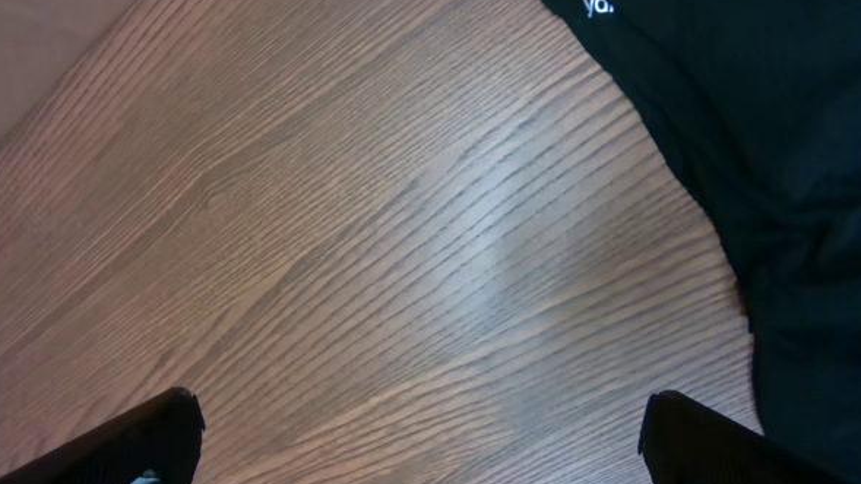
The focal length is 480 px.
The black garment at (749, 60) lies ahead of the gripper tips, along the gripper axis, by 20 cm.
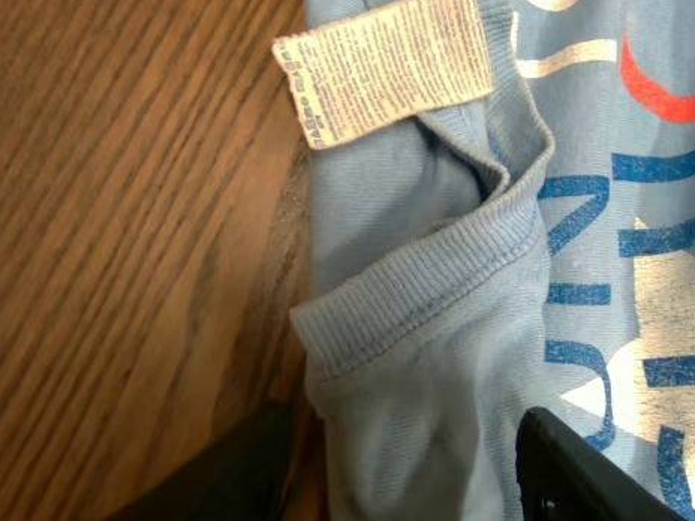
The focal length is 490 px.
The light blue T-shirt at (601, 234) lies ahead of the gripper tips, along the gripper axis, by 4 cm.
